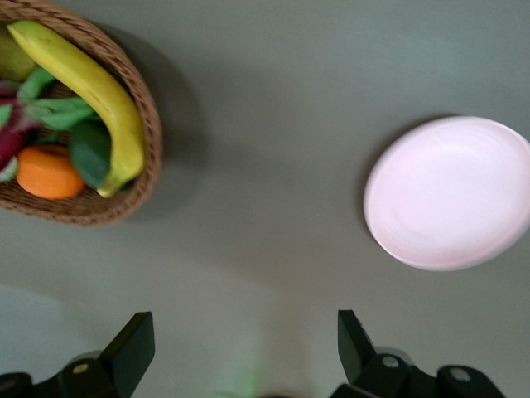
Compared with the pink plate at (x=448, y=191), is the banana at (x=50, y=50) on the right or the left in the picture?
left

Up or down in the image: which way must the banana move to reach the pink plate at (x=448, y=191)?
down

